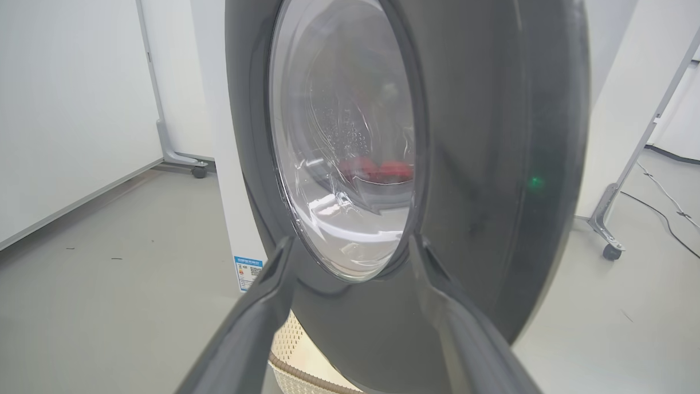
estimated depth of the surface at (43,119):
28.6 in
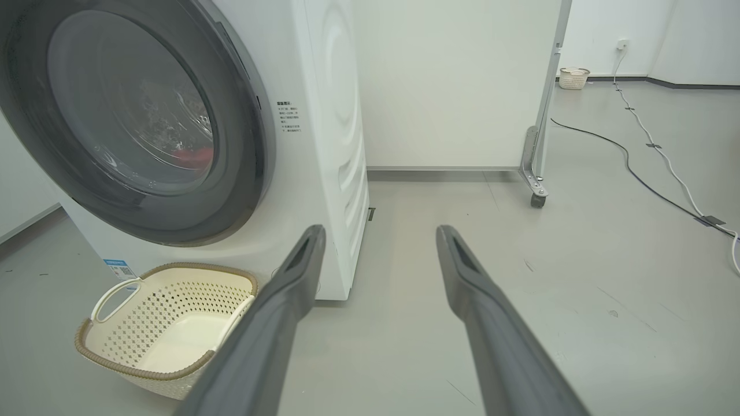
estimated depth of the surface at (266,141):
16.2 in
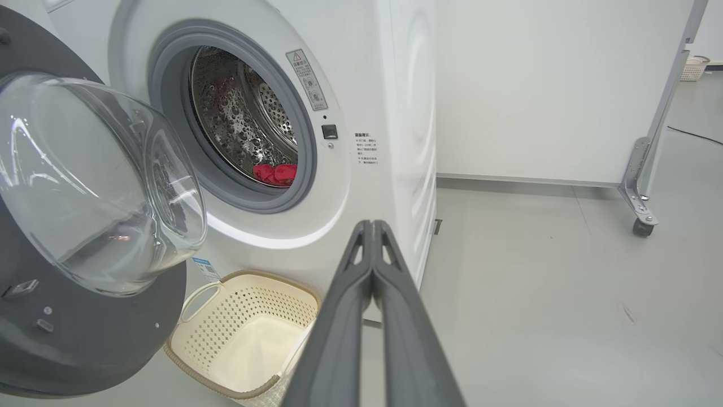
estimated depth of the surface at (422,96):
20.5 in
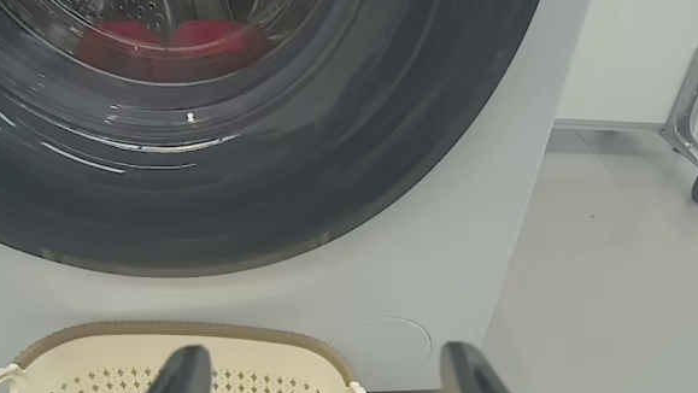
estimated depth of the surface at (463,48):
15.2 in
